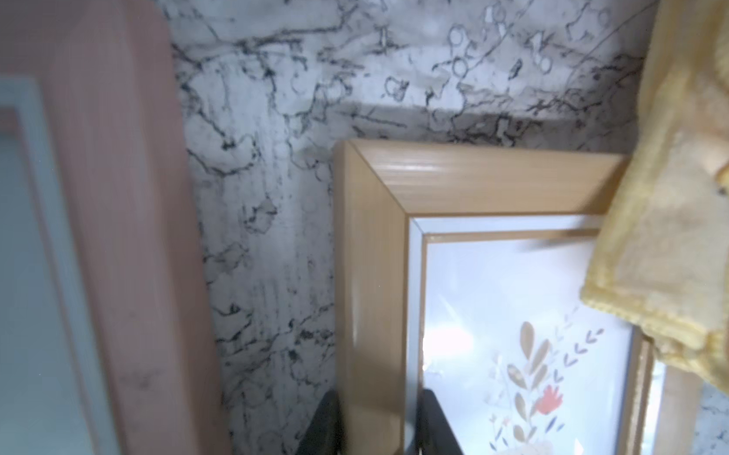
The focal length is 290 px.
Relative to the camera, the spot at <367, 44> sits at a depth of 8 centimetres.
From the lens, the spot at <468, 367> is about 10 centimetres away.
The spot at <489, 354> lies at roughly 10 centimetres from the camera.
From the lens, the spot at <310, 338> is about 9 centimetres away.
Taking depth into account, the spot at <360, 118> and the spot at <310, 338> are 6 centimetres apart.
Looking through the camera, the spot at <360, 118> is about 8 centimetres away.
Measured in 3D, the distance from the spot at <489, 354> to the spot at <468, 367> is 1 centimetre.
